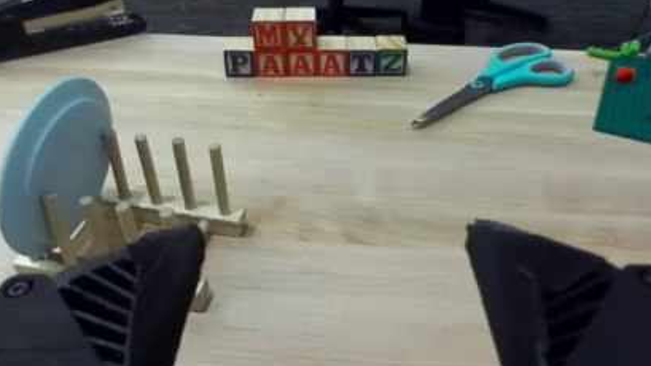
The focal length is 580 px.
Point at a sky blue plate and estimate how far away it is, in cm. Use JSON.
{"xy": [54, 163], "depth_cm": 33.4}
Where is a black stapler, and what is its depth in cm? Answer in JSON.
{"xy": [72, 16], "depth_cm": 62.1}
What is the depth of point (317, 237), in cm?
40.3
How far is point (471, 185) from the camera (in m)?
0.444
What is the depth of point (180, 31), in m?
2.590
